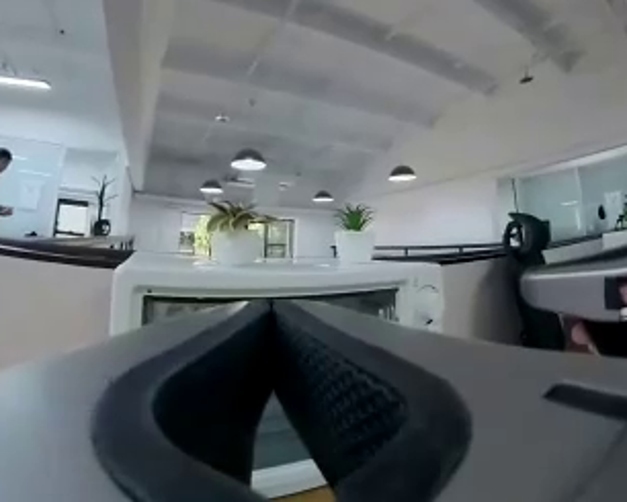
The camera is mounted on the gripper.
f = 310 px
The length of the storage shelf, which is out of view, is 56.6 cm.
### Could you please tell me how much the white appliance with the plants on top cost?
Sorry, the photo can't show its price.

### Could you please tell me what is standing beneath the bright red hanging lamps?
The hanging lamps are dark, not red.

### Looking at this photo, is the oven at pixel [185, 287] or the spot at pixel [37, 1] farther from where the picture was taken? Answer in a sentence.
The spot at pixel [37, 1] is the farther one.

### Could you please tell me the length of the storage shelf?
The storage shelf is 56.6 cm long.

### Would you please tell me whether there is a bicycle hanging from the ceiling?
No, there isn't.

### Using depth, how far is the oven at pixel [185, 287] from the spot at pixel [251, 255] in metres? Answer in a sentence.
It's about 0.09 m.

